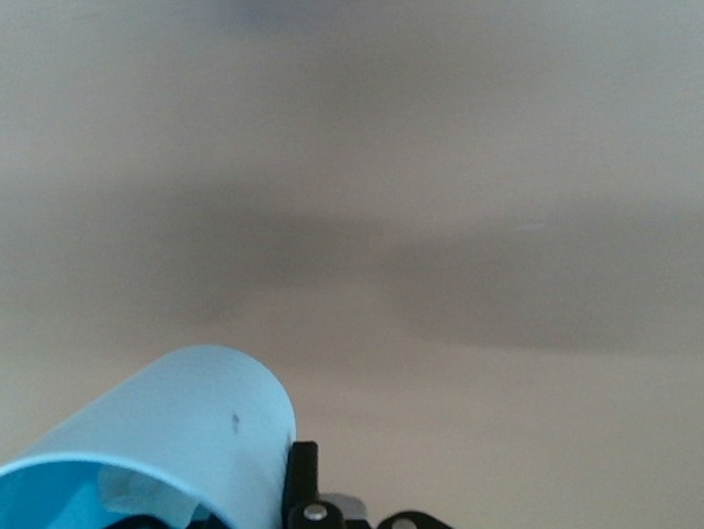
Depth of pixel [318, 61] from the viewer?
216 millimetres
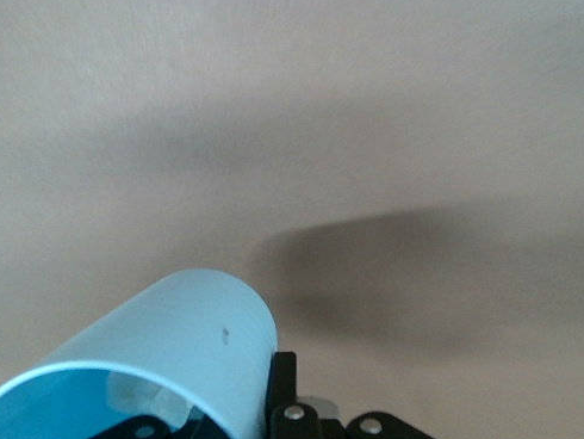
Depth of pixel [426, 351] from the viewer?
218 millimetres
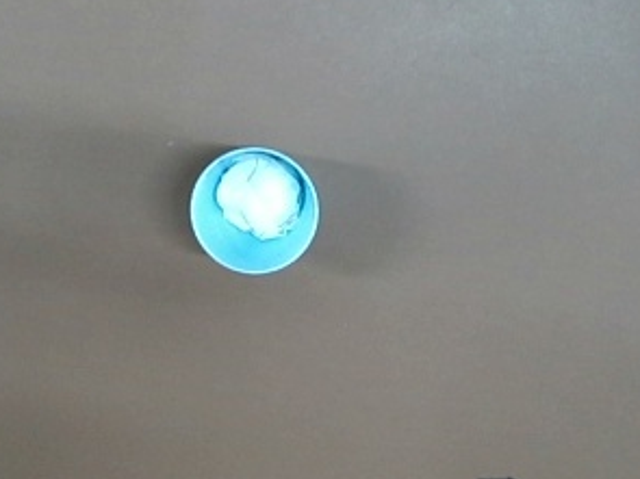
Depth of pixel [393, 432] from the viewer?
621 millimetres
